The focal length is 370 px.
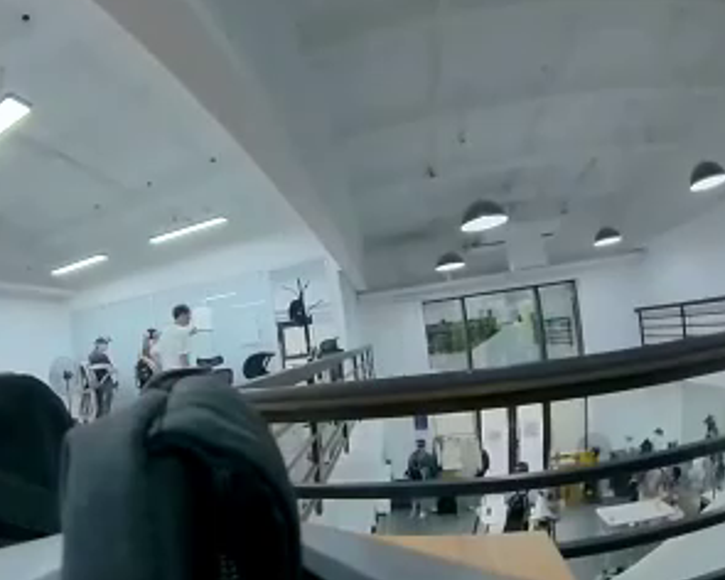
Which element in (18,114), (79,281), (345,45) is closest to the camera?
(18,114)

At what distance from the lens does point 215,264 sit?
5.454 metres

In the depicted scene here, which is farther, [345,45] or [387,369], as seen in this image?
[387,369]

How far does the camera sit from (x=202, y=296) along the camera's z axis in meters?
5.325

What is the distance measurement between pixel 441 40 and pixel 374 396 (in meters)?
3.718

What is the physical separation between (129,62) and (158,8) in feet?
7.771

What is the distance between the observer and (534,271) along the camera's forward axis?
7.614m

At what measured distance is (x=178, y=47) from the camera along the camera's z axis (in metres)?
1.065

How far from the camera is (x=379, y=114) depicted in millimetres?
4310

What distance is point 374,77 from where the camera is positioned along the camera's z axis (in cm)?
371.9

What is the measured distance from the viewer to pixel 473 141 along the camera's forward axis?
5.180m

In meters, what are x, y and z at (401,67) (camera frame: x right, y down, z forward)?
(0.511, -2.189, 3.657)

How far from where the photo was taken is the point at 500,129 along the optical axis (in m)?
4.986

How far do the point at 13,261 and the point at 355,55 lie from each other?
5.967 metres

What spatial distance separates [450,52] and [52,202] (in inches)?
206.99

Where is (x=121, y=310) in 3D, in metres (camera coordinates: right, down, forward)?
(-3.843, 0.294, 5.146)

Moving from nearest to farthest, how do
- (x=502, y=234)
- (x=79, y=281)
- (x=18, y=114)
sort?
(x=18, y=114) < (x=79, y=281) < (x=502, y=234)

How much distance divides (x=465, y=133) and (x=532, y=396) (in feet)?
15.855

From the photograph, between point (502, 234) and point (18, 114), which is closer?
point (18, 114)

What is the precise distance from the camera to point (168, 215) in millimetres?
5125

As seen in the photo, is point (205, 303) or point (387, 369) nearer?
point (205, 303)

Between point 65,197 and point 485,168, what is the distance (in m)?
6.141

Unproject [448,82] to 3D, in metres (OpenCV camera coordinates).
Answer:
(1.028, -2.183, 3.998)
